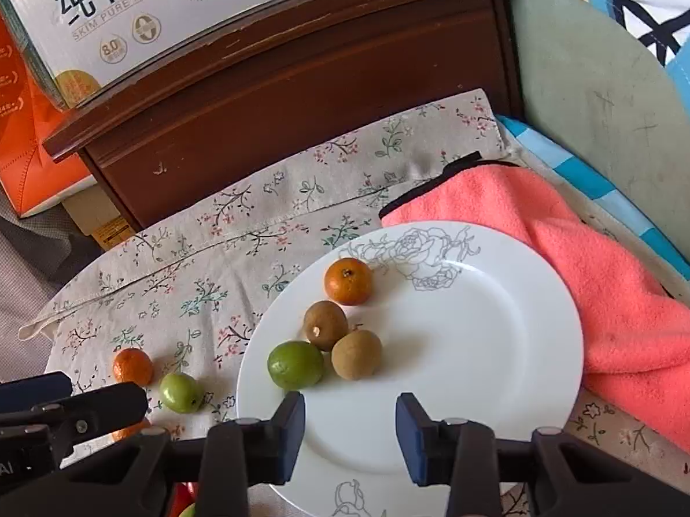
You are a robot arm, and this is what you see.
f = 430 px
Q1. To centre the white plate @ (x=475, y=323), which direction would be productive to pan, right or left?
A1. right

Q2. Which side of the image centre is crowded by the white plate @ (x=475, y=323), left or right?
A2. right

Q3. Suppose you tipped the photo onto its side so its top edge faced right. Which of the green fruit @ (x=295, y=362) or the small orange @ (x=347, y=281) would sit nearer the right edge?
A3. the small orange

